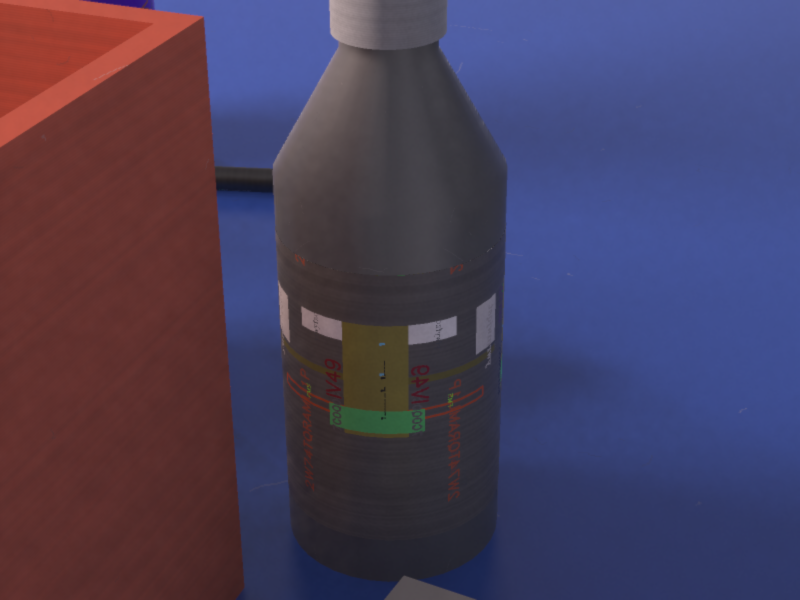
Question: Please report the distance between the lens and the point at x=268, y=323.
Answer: 22.6 inches

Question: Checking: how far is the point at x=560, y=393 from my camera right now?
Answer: 20.9 inches

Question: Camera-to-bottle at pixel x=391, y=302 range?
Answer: 15.7 inches

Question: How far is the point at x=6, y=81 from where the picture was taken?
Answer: 14.9 inches

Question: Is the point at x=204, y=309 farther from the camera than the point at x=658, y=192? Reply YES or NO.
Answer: NO

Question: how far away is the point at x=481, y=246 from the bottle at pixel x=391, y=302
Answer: 1.1 inches

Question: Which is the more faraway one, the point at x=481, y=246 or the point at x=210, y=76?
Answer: the point at x=210, y=76

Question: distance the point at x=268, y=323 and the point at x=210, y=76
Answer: 10.3 inches

